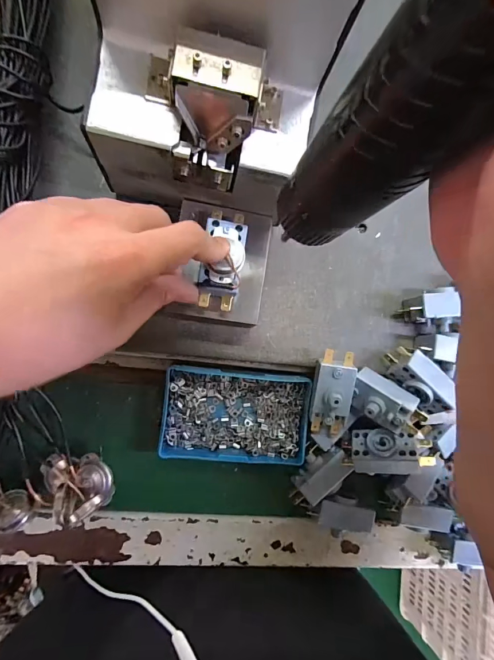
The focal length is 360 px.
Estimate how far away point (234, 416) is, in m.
0.278
